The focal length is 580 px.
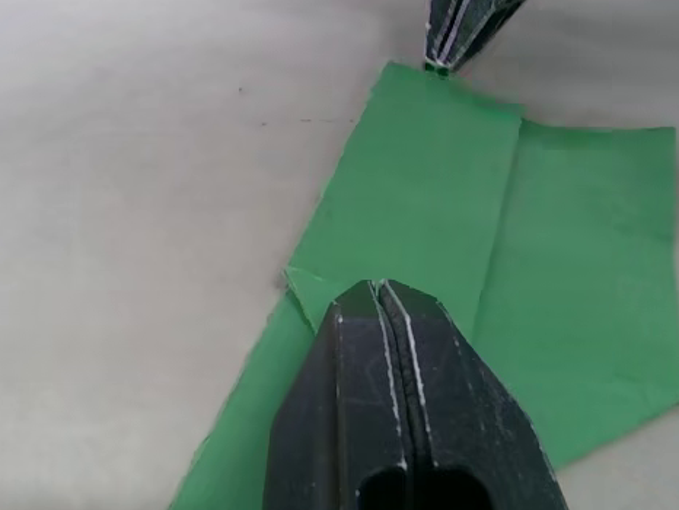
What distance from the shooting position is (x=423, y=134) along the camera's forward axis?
0.14 m

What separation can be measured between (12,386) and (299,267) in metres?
0.05

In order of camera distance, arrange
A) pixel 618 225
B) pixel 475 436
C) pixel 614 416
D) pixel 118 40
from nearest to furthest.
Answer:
1. pixel 475 436
2. pixel 614 416
3. pixel 618 225
4. pixel 118 40

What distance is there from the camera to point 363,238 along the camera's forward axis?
11.6cm

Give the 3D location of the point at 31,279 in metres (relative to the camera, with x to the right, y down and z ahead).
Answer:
(-0.060, 0.005, 0.109)

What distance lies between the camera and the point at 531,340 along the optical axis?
0.10m

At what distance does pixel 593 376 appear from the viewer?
0.10 m

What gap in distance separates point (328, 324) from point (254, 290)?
3.2 centimetres

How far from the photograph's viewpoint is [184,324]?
103 mm

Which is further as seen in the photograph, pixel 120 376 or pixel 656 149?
pixel 656 149

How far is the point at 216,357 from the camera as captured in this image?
99 mm

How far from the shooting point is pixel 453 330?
77 millimetres

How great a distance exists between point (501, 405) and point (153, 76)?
13.4 cm

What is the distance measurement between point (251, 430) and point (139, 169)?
0.07 m

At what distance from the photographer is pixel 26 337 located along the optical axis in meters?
0.10

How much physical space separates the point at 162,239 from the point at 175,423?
4.1 cm

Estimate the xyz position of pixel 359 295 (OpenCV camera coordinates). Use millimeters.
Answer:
(3, 6, 89)

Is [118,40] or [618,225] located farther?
[118,40]

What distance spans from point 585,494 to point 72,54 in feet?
0.55

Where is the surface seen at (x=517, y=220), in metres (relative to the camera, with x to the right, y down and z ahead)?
(0.038, -0.007, 0.125)

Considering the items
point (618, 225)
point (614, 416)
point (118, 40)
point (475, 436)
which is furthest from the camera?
point (118, 40)

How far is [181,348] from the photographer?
0.10 meters
